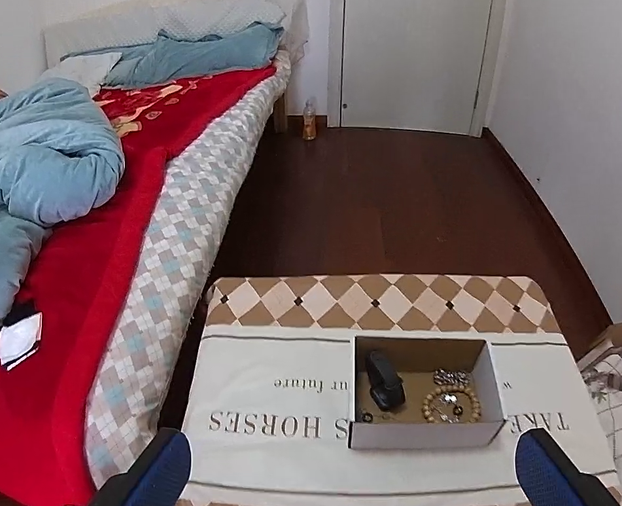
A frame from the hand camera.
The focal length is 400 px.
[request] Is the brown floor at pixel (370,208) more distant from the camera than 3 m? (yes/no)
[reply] no
